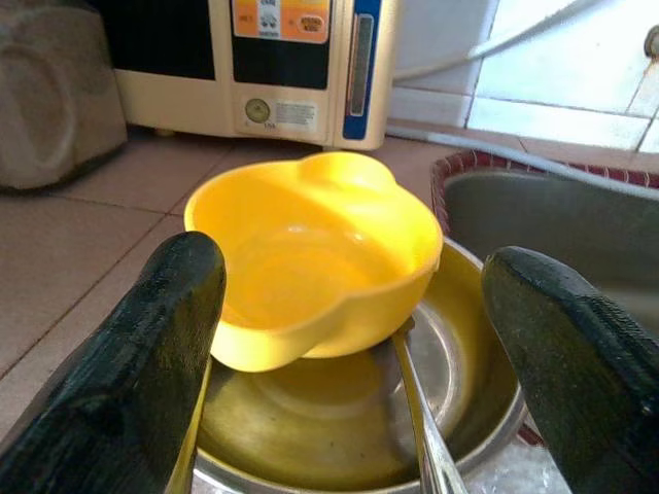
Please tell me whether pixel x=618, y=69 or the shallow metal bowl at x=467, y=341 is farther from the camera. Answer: Pixel x=618, y=69, by depth.
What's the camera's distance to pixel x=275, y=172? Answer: Its depth is about 222 mm.
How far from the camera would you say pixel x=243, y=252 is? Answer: The depth is 214 mm.
